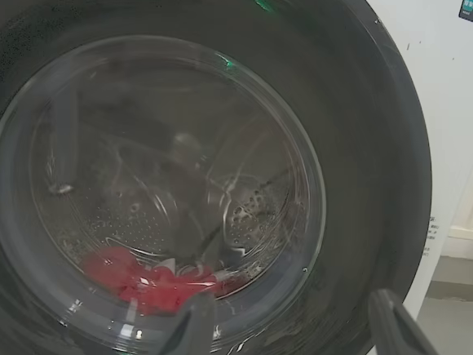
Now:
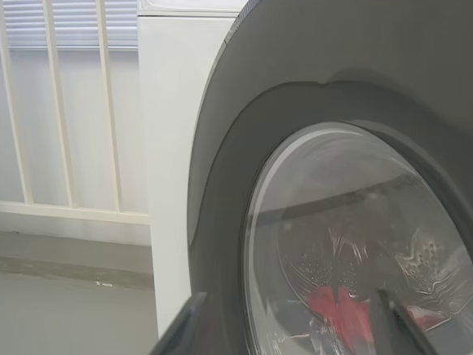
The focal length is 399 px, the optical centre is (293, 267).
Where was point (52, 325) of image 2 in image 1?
out of view
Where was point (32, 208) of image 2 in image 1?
out of view
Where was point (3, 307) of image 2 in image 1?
out of view
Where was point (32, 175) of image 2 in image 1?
out of view
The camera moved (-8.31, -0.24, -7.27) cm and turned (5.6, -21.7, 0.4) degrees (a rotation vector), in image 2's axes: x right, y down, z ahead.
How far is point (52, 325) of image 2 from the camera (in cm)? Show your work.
In image 1: out of view, so can't triangulate
Estimated depth ≈ 119.1 cm
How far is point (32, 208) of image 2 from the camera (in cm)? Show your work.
In image 1: out of view, so can't triangulate
Estimated depth ≈ 145.6 cm
